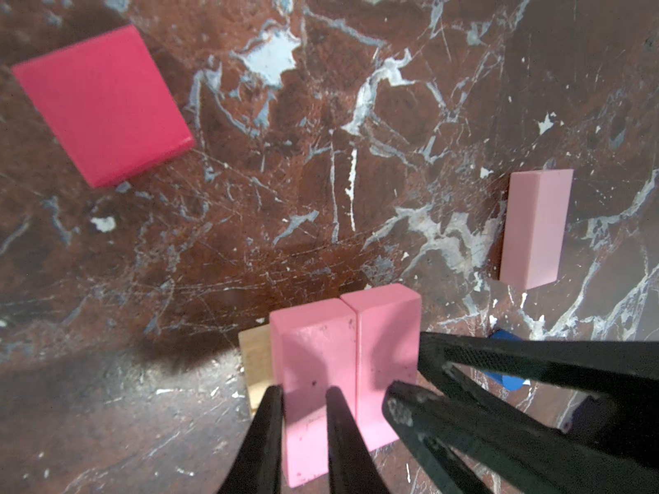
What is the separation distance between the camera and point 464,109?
0.139 meters

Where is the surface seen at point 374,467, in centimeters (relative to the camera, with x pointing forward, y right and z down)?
(6.3, 1.0, 4.6)

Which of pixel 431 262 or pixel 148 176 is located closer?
pixel 148 176

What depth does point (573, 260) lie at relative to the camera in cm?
20.8

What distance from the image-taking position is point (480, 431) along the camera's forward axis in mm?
80

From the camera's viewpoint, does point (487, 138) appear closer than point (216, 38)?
No

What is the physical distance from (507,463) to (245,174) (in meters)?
0.112

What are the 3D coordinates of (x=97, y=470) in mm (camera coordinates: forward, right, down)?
(99, -88, 80)

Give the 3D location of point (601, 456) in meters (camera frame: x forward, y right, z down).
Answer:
(0.070, 0.063, 0.046)

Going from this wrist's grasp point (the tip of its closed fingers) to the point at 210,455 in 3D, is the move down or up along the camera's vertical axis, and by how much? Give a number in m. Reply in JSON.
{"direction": "down", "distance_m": 0.034}

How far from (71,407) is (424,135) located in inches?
6.84

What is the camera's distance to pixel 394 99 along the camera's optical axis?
0.122 meters

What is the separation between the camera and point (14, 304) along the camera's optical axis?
0.079 metres

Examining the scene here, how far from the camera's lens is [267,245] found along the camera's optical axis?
11.0 centimetres

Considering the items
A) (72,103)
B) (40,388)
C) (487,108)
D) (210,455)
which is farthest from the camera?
(487,108)

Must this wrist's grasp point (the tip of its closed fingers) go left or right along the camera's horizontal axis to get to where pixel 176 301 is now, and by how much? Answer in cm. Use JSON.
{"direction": "left", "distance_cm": 4.9}

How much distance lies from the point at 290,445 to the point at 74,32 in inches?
5.48

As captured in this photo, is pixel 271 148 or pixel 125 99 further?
pixel 271 148

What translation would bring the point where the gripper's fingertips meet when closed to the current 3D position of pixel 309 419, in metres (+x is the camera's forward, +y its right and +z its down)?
(0.006, 0.001, 0.007)

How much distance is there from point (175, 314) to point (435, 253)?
0.125m

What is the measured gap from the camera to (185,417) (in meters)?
0.109

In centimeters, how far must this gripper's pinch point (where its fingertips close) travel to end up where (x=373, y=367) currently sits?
2.9

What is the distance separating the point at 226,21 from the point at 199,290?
0.088 m

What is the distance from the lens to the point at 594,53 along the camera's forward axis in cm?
17.2

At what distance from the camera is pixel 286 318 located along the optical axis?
9.5cm

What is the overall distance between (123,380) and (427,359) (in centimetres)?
12.0

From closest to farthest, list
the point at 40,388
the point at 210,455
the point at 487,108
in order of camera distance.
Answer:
1. the point at 40,388
2. the point at 210,455
3. the point at 487,108
